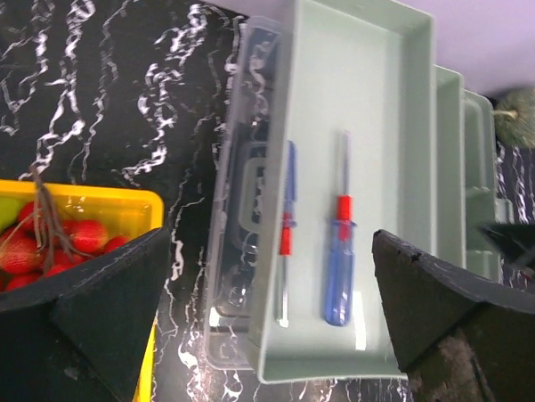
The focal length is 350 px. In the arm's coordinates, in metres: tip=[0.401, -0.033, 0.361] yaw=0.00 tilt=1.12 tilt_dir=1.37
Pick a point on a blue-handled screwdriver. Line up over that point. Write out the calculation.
Blue-handled screwdriver: pixel (340, 268)
Spot straight below the gripper: (173, 256)
Offset right in the picture ≈ 0.127 m
Offset up in the picture ≈ -0.014 m
Picture right, in the arm's axes = (cos(yaw), sin(yaw)) = (cos(0.00), sin(0.00)) = (1.000, 0.000)
Picture up, in the arm's axes = (-sin(yaw), cos(yaw)) = (0.000, 1.000)
Move = offset right × picture right + offset up × picture up = 0.127 × (1.000, 0.000) + (-0.014) × (0.000, 1.000) = (0.127, -0.014) m
New position = tip + move = (0.401, -0.033) + (0.127, -0.014) = (0.528, -0.047) m
Length of the move = √(0.127² + (-0.014)²) = 0.128 m
Lined up before the move (within 0.02 m)? 0.128 ≥ 0.02, so no
